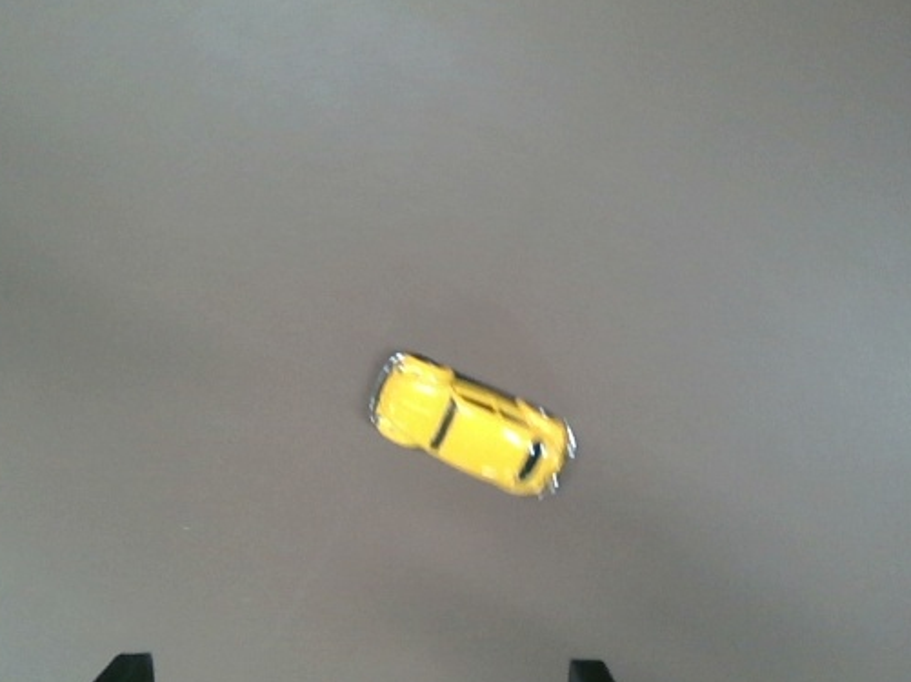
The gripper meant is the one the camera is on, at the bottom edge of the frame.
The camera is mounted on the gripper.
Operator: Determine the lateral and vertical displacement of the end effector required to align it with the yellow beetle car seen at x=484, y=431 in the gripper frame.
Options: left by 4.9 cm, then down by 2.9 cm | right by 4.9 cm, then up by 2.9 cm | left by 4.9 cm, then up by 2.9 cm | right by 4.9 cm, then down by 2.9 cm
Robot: right by 4.9 cm, then up by 2.9 cm
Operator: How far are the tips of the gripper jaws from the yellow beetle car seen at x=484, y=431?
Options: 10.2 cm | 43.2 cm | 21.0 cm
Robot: 21.0 cm
